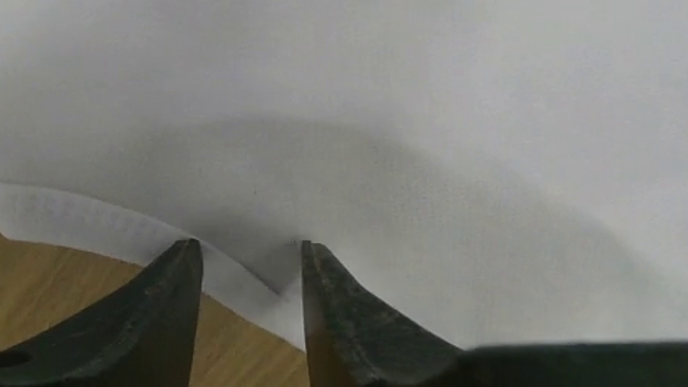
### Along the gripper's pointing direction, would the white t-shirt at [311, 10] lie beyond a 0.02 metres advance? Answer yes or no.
yes

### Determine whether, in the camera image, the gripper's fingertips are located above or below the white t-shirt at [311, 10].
below

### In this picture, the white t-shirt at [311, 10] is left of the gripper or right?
right

